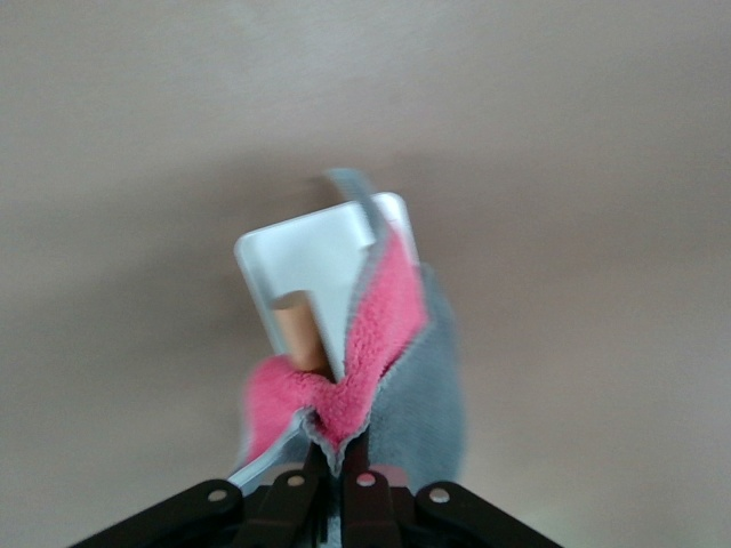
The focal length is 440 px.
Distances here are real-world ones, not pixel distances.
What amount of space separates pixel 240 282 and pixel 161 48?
13.8 centimetres

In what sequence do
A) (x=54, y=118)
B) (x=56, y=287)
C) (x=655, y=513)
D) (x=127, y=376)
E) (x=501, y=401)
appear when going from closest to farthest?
(x=54, y=118) → (x=56, y=287) → (x=127, y=376) → (x=501, y=401) → (x=655, y=513)

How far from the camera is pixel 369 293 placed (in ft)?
0.560

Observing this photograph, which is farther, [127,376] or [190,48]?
[127,376]

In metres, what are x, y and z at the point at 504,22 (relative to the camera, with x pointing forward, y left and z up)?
(0.258, -0.079, 0.151)

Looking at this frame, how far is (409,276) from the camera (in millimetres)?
186

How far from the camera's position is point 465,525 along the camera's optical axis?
98mm

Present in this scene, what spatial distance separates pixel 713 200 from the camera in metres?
0.330

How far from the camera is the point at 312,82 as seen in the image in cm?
25.1

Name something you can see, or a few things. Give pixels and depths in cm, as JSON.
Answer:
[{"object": "white tray", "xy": [303, 256], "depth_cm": 28.1}]

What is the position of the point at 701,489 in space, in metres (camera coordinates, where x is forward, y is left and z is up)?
(0.453, -0.343, -0.217)

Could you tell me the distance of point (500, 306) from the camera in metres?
0.328

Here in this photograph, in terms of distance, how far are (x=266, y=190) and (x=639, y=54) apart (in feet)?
0.824

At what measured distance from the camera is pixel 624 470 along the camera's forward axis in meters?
0.421

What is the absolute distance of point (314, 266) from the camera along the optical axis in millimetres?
284

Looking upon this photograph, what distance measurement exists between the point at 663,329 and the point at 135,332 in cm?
40.4

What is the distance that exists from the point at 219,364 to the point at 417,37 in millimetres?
242

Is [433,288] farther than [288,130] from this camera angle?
Yes
